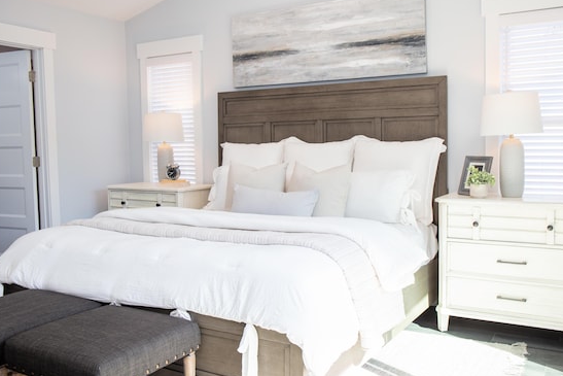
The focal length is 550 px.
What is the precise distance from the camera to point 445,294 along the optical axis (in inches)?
136

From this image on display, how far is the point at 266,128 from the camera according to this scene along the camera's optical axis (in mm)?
4787

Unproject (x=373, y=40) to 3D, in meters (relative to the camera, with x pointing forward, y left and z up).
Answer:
(4.28, -0.71, 1.14)

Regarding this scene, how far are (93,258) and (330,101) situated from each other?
238 centimetres

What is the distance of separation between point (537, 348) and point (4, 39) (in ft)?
14.7

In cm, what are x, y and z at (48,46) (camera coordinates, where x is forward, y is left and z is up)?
(489, 203, 123)

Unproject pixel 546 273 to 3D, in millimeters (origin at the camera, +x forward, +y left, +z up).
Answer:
(3174, -1535, -496)

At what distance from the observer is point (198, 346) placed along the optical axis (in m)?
2.35

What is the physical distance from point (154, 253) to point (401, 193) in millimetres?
1654

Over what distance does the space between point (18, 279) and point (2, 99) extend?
8.87 feet

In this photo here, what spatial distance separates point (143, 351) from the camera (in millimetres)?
2055

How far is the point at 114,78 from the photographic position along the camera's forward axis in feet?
18.2

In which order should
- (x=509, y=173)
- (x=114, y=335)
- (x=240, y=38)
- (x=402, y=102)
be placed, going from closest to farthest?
(x=114, y=335), (x=509, y=173), (x=402, y=102), (x=240, y=38)

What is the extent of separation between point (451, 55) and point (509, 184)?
44.1 inches

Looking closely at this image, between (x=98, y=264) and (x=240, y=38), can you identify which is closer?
(x=98, y=264)

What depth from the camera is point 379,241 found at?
2.95m

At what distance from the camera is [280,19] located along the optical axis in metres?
4.70

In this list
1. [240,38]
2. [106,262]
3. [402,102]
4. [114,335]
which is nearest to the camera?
[114,335]

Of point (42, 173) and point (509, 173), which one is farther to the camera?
point (42, 173)

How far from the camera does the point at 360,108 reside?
14.2 feet

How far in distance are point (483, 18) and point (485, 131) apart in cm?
91

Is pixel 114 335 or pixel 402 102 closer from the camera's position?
pixel 114 335

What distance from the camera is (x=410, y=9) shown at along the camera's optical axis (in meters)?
4.11
